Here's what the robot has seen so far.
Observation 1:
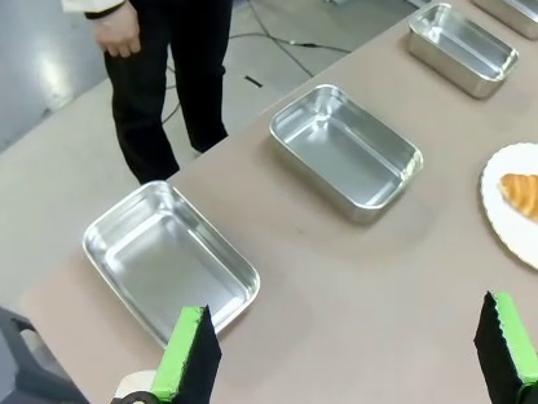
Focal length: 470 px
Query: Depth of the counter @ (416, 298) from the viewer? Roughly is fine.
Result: 53 centimetres
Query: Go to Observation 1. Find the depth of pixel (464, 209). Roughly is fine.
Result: 60 centimetres
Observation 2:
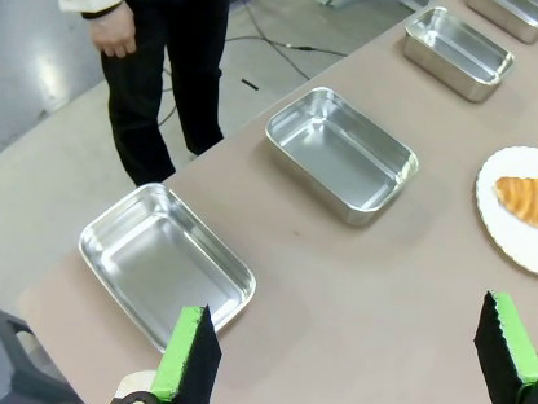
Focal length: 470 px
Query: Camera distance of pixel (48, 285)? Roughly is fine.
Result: 51 centimetres
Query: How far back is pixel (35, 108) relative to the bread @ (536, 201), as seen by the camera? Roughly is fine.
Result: 122 centimetres
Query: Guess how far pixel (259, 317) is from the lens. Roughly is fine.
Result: 52 centimetres
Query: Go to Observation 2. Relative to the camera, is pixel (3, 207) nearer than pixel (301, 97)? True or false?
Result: false
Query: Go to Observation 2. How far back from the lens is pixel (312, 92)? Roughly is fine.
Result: 63 centimetres
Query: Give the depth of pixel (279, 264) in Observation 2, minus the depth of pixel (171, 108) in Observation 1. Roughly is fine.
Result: -127 centimetres
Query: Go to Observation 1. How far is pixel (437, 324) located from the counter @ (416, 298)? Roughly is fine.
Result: 4 centimetres
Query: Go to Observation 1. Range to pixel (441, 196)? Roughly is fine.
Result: 61 centimetres
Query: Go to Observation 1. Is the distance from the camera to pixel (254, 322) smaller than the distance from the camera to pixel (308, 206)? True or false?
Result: true
